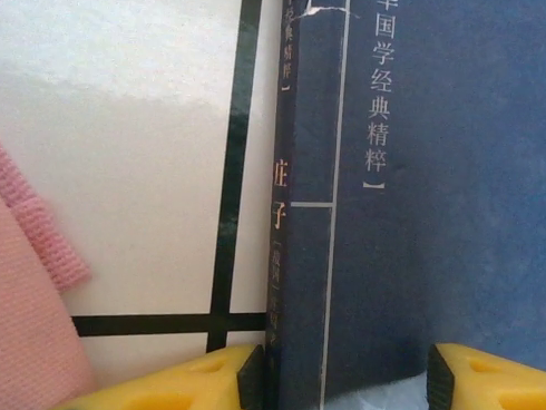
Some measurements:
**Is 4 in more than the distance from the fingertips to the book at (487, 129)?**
Yes

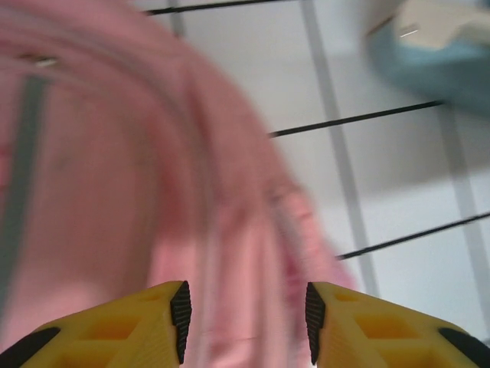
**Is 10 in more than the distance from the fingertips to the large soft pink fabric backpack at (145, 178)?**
Yes

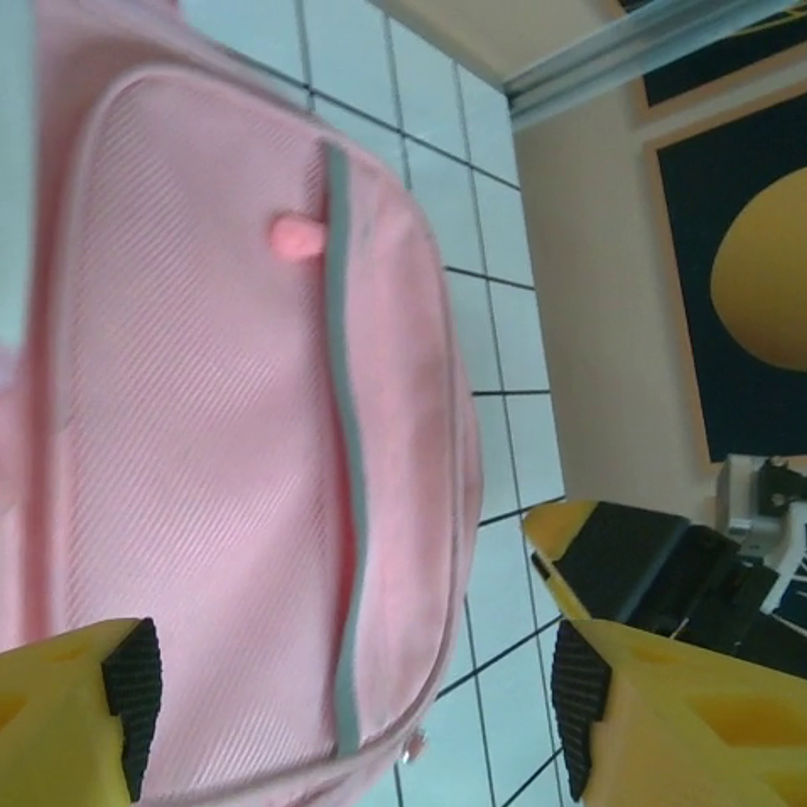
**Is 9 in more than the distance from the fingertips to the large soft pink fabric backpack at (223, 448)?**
Yes

